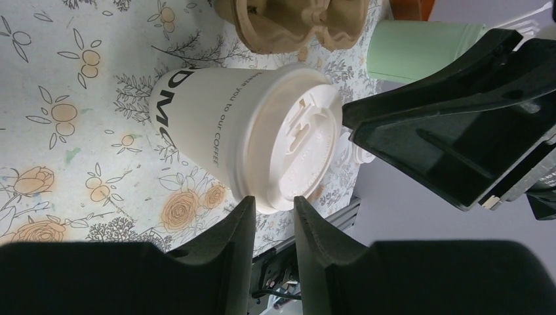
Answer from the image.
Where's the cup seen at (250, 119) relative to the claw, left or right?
left
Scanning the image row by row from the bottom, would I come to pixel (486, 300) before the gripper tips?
yes
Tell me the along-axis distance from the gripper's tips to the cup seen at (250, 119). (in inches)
0.8 inches
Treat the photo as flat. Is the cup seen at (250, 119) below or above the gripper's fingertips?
above
